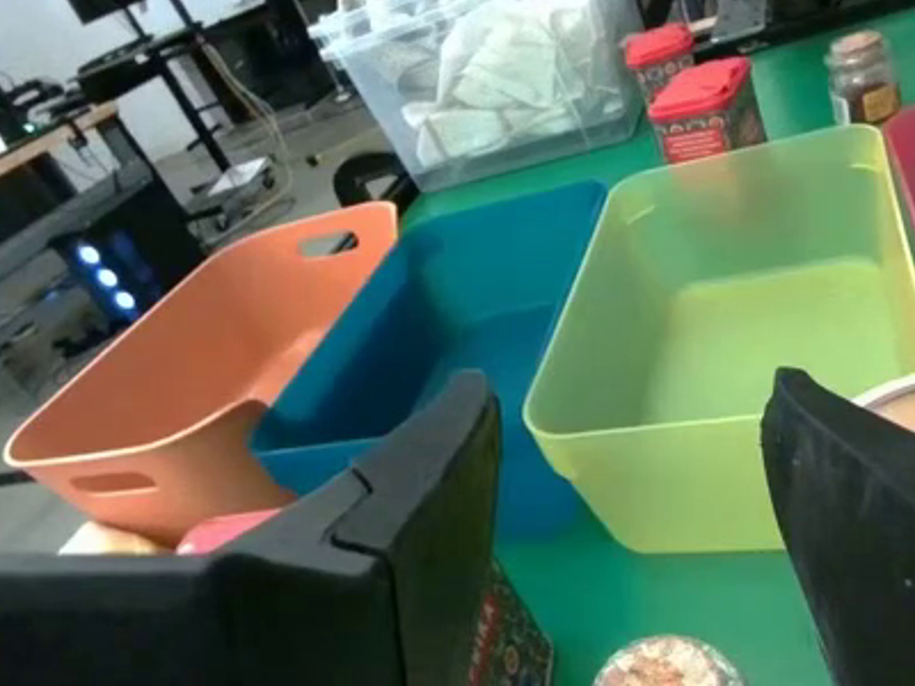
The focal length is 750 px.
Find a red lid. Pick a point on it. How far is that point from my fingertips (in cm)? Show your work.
Where the fingertips would meet: at (629, 412), depth ≈ 11.0 cm
Red lid: at (703, 88), depth ≈ 45.6 cm
Forward = object depth − fingertip depth = 45.6 − 11.0 = 34.6 cm
Right of the fingertips ≈ 7.8 cm
Down from the fingertips ≈ -13.8 cm
Total distance = √(forward² + right² + down²) = √(34.6² + 7.8² + (-13.8)²) = 38.1 cm
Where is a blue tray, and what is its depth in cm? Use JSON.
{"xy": [454, 309], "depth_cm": 47.9}
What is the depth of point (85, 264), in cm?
390.8
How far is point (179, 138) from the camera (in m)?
5.65
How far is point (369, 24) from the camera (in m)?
0.69
